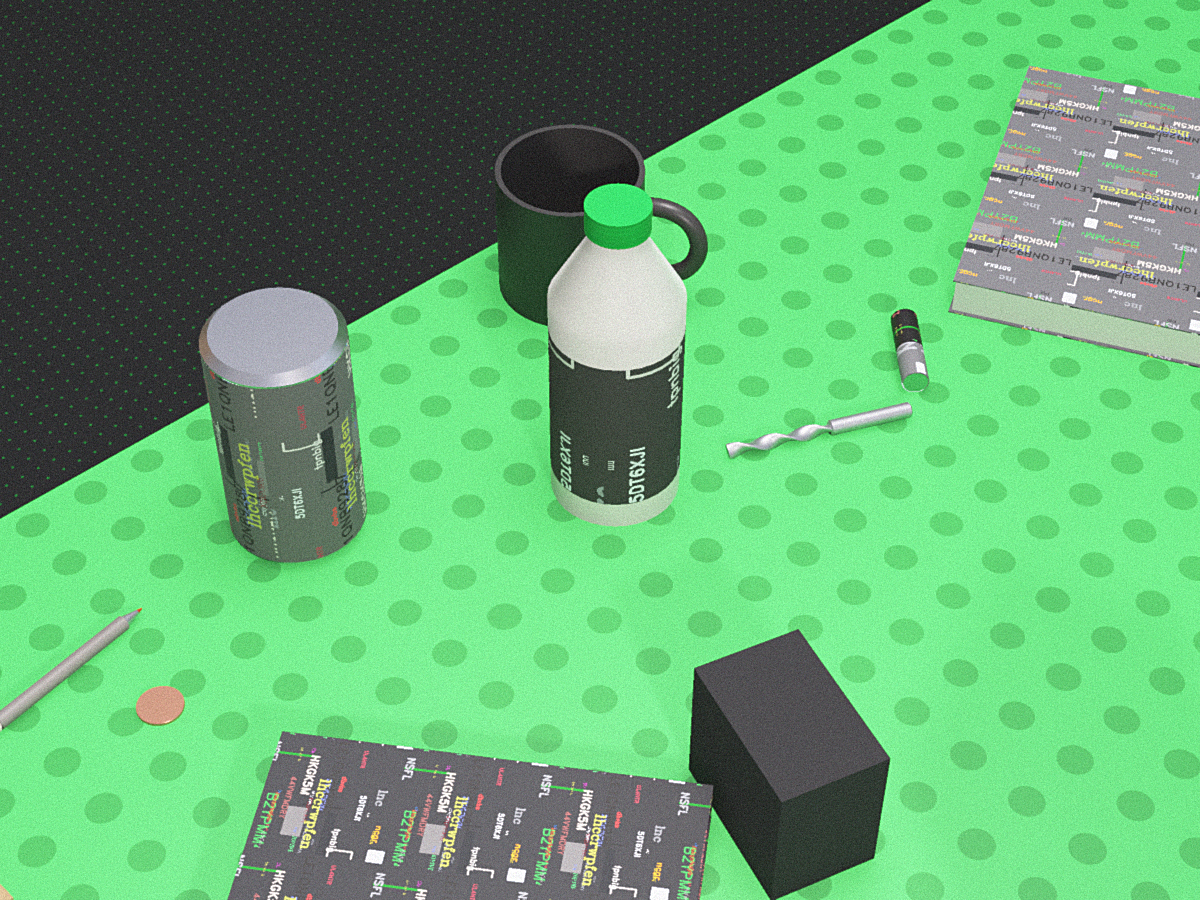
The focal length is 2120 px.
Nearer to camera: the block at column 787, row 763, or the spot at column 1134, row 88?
the block at column 787, row 763

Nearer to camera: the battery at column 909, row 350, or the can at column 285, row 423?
the can

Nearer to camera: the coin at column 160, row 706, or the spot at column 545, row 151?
the coin at column 160, row 706

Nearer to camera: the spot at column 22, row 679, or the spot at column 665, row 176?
the spot at column 22, row 679

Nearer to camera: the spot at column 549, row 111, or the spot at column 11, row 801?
the spot at column 11, row 801

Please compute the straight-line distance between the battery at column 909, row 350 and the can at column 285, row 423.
0.340 meters

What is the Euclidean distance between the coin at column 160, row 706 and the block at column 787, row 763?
0.289 meters

